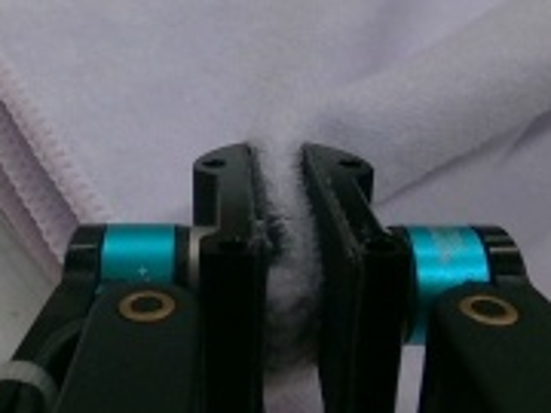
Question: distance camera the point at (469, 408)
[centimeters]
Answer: 6.5 cm

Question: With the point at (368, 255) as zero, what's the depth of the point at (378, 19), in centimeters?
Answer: 14.8 cm

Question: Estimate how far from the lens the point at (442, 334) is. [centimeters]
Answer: 7.2 cm

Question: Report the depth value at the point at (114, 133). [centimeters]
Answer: 16.1 cm

